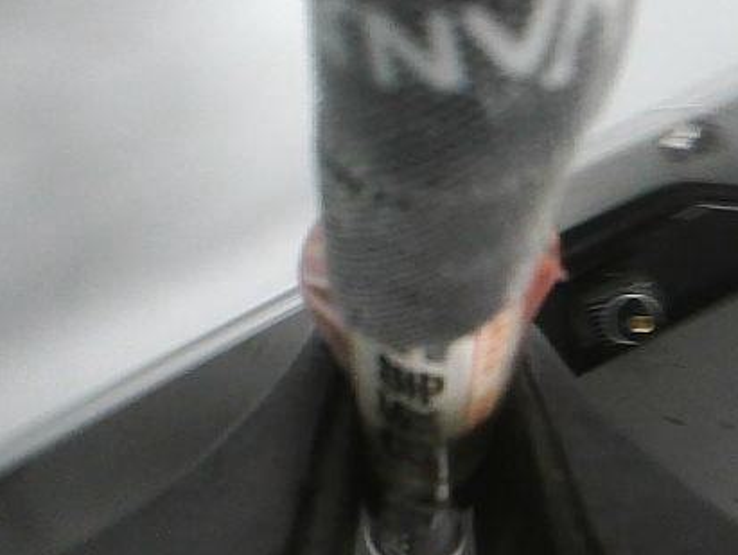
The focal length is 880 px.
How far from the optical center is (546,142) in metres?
0.062

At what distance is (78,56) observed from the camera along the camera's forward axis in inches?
7.09

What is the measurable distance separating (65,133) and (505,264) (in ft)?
0.503

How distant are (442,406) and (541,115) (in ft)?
0.125

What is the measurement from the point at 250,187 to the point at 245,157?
0.011 meters

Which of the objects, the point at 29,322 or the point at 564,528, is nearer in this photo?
the point at 564,528

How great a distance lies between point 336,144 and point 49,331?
203 millimetres

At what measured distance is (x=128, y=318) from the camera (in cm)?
24.9

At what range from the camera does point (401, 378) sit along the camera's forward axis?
84 mm

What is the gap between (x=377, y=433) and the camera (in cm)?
9.9

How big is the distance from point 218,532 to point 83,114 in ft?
0.472

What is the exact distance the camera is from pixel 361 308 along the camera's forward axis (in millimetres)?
76

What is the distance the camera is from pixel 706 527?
0.072 meters

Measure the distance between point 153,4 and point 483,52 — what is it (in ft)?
0.453

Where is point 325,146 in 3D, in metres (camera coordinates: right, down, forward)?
(-0.003, -0.010, 0.065)

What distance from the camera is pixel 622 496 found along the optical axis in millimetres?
77

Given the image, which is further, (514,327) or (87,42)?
(87,42)

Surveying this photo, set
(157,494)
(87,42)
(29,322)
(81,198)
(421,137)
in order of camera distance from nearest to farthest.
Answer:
(421,137) → (157,494) → (87,42) → (81,198) → (29,322)

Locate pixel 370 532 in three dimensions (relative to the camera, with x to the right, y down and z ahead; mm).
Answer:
(0, 34, 123)

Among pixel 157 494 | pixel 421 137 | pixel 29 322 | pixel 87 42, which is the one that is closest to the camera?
pixel 421 137

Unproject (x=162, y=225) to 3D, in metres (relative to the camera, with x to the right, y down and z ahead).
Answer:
(-0.053, -0.014, 0.232)

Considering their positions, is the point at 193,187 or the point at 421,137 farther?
the point at 193,187

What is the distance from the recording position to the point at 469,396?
0.088 meters
